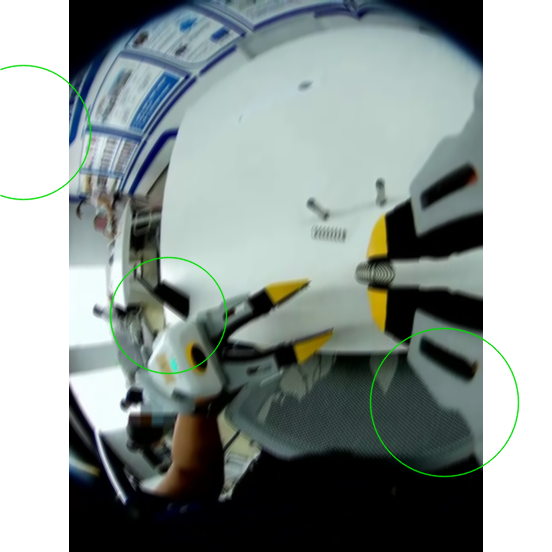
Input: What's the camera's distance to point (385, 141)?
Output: ~0.205 m
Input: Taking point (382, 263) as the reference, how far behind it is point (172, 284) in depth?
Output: ~0.432 m
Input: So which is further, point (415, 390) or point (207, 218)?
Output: point (207, 218)
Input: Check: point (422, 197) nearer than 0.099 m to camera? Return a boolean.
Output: true
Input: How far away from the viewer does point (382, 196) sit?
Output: ~0.195 m
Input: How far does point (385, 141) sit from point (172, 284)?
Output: ~0.687 m
